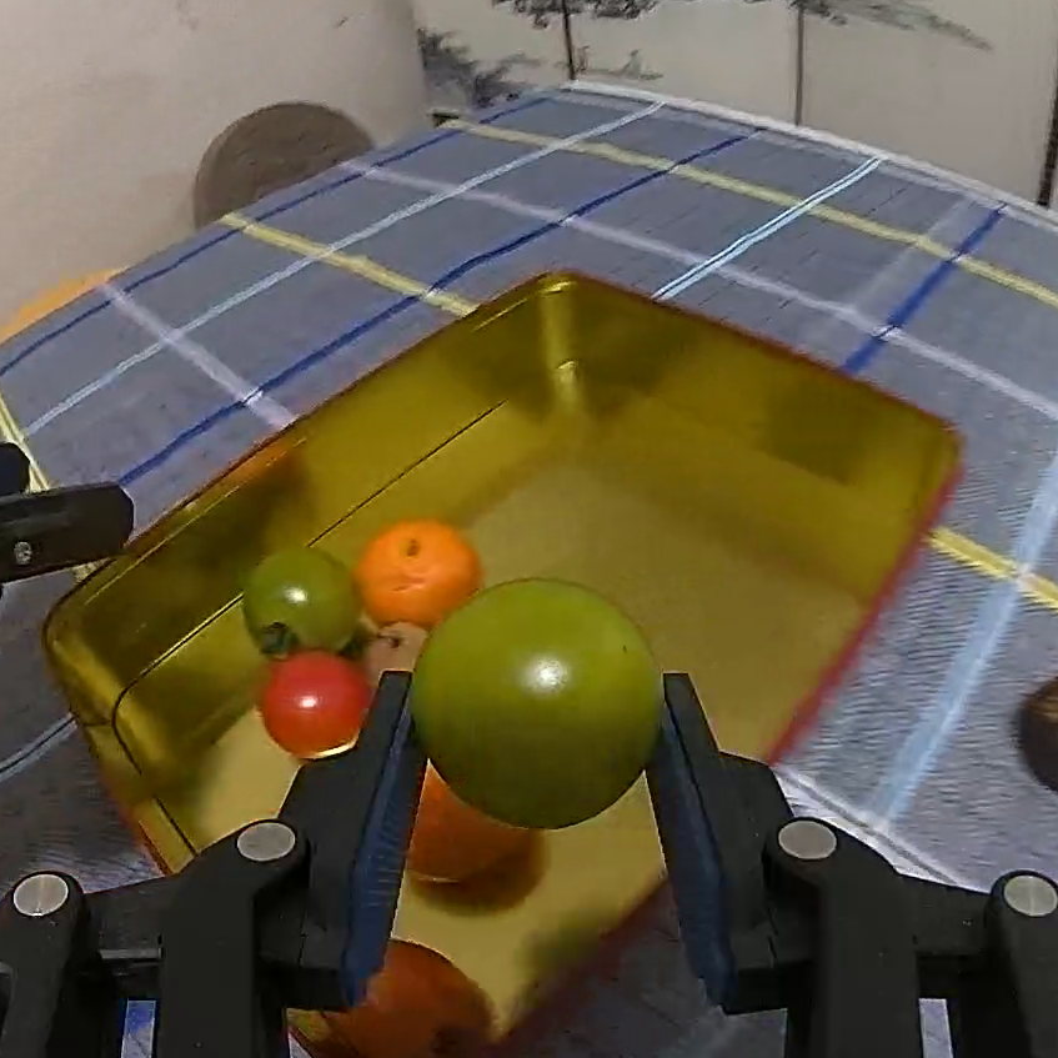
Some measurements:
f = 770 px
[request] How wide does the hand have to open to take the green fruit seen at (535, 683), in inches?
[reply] 1.3 inches
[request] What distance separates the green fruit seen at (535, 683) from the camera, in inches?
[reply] 3.7 inches
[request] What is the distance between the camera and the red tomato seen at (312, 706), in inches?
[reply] 7.6 inches
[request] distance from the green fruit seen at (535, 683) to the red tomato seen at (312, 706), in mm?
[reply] 118 millimeters
